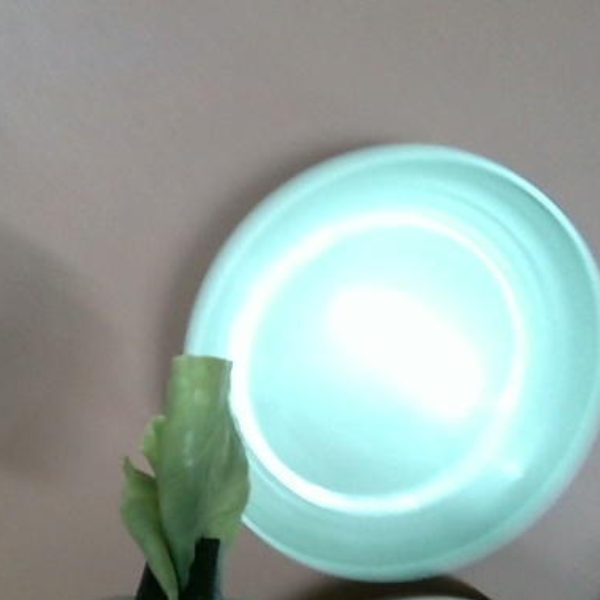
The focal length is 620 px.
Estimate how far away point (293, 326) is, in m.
0.284
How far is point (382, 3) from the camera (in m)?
0.266
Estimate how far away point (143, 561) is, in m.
0.309
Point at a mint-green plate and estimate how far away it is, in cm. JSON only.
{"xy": [407, 311], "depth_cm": 28.9}
